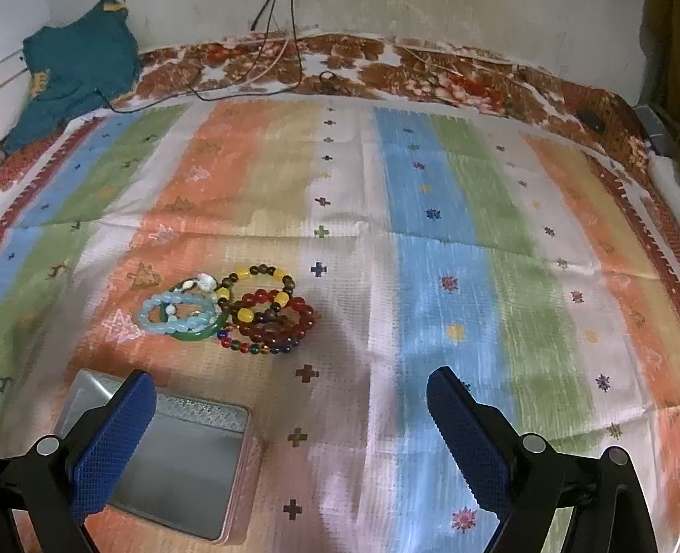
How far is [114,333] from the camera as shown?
281 millimetres

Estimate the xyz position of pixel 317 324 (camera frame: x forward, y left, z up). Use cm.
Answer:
(31.3, 2.0, -4.4)

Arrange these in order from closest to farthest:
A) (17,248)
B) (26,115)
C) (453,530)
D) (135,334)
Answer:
(453,530) < (135,334) < (17,248) < (26,115)

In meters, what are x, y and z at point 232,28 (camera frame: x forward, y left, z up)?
(0.802, 0.298, 0.757)

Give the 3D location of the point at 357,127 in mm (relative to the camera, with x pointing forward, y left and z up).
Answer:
(567, -37, 262)

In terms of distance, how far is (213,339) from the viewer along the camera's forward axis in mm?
298

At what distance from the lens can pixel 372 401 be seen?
266 mm

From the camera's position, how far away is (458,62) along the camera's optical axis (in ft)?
2.50

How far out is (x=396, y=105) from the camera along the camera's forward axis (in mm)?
654

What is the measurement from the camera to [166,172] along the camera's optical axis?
0.46 meters

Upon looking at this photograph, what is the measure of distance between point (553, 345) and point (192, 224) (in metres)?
0.44

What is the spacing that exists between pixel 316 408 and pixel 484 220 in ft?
1.08

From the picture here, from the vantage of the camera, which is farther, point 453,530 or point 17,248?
point 17,248

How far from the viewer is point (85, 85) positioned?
62.4 cm

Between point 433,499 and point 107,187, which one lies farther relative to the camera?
point 107,187

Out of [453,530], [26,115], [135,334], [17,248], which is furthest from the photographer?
[26,115]

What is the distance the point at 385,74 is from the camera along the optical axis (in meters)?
0.73

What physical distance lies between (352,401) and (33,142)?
93.0 centimetres

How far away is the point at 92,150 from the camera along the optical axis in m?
0.51

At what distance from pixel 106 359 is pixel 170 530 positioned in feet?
0.62

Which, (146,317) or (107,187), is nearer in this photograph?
(146,317)

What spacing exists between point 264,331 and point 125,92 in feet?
2.73

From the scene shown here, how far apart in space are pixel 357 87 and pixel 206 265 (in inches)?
22.46
